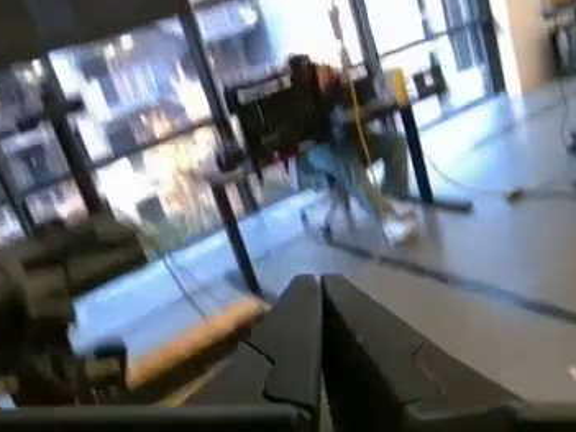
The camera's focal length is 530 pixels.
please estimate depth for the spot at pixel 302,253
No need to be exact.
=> Roughly 4.0 meters from the viewpoint.
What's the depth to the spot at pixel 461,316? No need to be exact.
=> About 2.7 meters.
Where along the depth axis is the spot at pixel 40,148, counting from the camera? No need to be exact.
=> Approximately 3.6 meters.
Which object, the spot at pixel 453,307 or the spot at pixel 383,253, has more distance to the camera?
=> That would be the spot at pixel 383,253.
